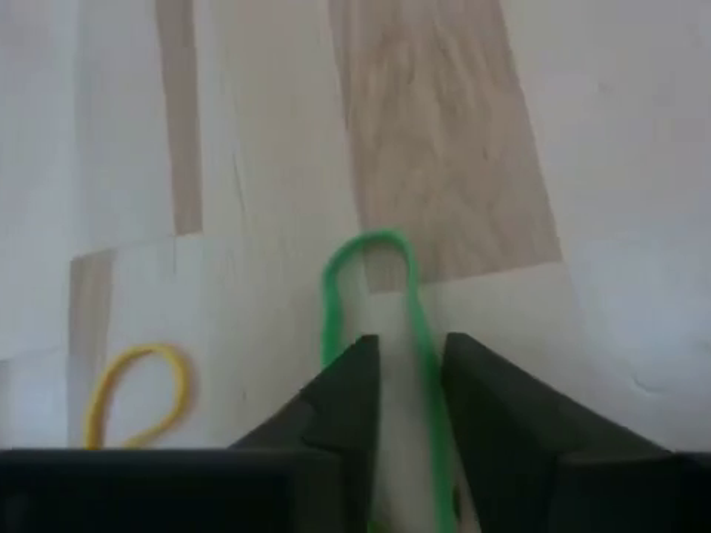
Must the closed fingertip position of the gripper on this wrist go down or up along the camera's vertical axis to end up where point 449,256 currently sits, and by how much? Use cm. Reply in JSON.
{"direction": "up", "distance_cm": 2.2}

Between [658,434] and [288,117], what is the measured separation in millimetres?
102

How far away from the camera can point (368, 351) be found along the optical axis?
94mm

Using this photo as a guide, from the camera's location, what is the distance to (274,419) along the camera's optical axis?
0.217 feet

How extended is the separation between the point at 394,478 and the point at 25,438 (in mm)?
87

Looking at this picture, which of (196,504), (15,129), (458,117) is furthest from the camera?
(15,129)

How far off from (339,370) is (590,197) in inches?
2.38

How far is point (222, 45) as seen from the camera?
123mm

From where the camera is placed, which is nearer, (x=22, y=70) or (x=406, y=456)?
(x=406, y=456)

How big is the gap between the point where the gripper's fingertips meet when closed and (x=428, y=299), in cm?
1.6

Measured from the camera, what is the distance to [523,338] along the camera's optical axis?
0.09 meters

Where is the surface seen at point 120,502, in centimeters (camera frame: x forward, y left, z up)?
(3.6, 1.8, -1.8)

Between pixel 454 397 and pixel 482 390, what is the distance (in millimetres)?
15

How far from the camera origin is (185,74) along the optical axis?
0.408ft

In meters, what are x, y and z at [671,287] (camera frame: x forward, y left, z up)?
(0.088, -0.060, -0.004)

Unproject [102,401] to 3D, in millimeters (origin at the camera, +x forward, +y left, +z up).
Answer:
(108, 57, -31)

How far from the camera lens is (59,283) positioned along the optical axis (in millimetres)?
121

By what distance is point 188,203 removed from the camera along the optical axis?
0.383 feet

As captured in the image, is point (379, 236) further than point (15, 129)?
No

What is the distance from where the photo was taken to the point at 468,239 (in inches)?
3.90

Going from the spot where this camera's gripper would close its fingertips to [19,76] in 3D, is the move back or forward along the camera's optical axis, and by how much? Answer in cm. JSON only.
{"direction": "forward", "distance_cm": 2.9}

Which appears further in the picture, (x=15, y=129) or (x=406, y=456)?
(x=15, y=129)

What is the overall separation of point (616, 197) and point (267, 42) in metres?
0.09

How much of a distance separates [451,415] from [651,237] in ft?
0.17

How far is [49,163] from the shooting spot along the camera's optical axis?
0.424ft

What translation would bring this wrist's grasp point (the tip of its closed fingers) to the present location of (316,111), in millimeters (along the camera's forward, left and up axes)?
(5, 23, 56)

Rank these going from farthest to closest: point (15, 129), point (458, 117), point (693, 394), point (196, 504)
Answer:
point (15, 129)
point (458, 117)
point (693, 394)
point (196, 504)
